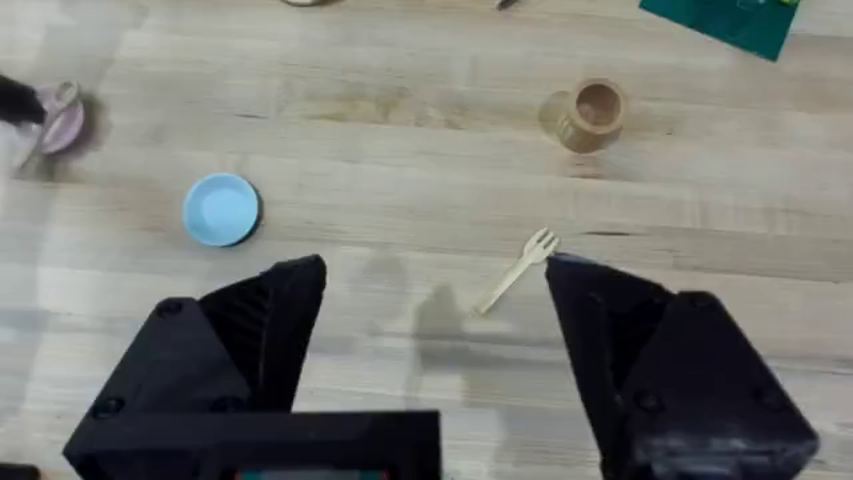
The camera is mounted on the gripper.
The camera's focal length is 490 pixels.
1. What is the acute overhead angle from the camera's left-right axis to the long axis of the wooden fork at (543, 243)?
44 deg
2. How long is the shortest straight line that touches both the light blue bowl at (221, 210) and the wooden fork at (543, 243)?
24.4 cm
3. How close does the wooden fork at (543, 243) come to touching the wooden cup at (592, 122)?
8.5 cm
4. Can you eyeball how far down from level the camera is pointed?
81 deg
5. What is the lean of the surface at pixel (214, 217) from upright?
88 deg
